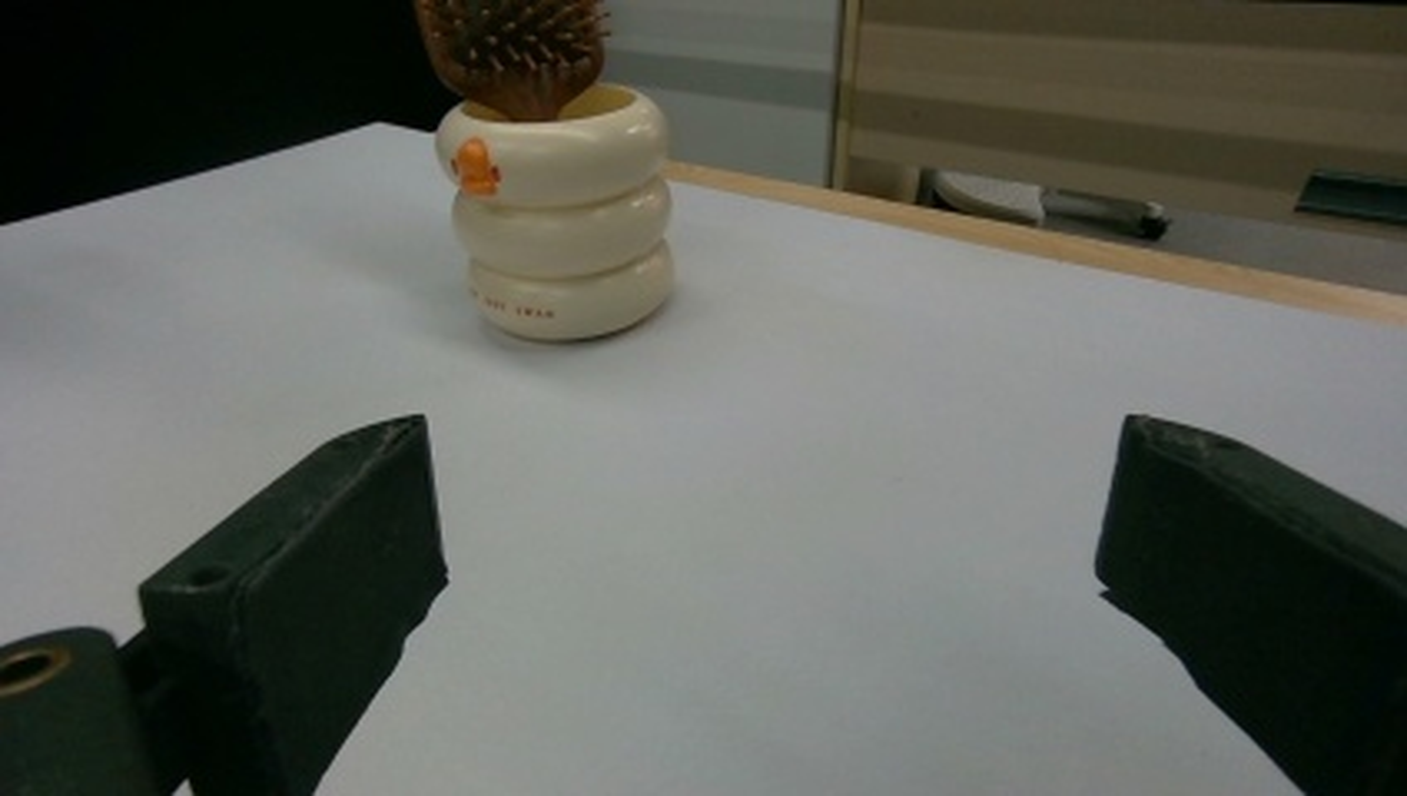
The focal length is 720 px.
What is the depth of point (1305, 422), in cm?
27.8
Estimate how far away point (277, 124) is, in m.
0.94
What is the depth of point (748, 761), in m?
0.18
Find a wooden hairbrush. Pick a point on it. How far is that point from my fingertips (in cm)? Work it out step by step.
Where the fingertips would meet: at (759, 439), depth: about 11.2 cm
Wooden hairbrush: at (516, 51), depth: about 30.8 cm
Ahead = object depth - fingertip depth = 30.8 - 11.2 = 19.6 cm
Right of the fingertips: about -8.9 cm
Down from the fingertips: about -15.5 cm
Distance = sqrt(ahead^2 + right^2 + down^2) = sqrt(19.6^2 + (-8.9)^2 + (-15.5)^2) = 26.5 cm
